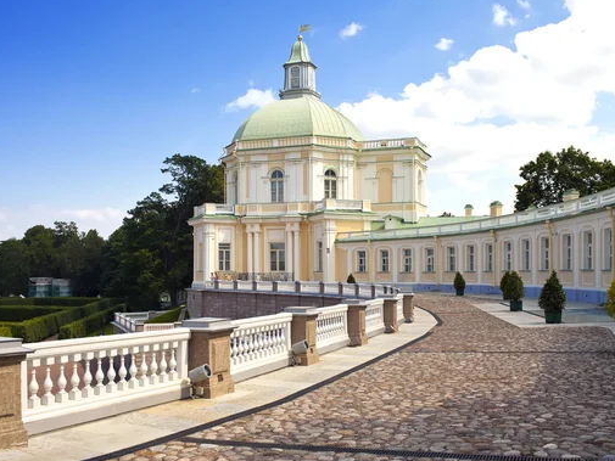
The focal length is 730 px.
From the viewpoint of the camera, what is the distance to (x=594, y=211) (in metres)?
29.4

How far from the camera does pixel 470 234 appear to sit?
140ft

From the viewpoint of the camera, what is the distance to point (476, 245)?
138 feet

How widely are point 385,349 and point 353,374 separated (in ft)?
11.3

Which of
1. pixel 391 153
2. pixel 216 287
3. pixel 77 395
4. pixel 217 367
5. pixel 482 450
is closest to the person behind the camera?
pixel 482 450

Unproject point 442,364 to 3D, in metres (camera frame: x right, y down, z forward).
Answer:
(2.51, 2.49, 13.43)

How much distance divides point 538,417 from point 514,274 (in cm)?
2086

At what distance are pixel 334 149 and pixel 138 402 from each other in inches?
1965

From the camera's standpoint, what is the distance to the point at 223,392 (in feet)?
33.9

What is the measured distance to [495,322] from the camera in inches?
880

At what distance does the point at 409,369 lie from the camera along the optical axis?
42.5 ft

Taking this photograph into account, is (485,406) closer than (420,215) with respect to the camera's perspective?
Yes

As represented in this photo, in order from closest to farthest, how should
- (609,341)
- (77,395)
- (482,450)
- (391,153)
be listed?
(482,450), (77,395), (609,341), (391,153)

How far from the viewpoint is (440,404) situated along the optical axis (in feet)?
31.4

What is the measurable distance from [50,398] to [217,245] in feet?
161

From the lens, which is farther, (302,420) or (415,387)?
(415,387)

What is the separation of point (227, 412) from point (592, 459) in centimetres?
439

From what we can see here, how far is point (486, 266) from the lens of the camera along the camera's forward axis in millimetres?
41347

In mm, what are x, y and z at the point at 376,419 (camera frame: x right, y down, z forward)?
(838, 2279, 8751)

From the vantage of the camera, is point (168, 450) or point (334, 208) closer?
point (168, 450)

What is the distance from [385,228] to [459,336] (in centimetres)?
3576

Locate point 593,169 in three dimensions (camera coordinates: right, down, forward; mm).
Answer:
(21909, -4662, 55177)

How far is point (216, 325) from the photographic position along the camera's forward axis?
10260 mm
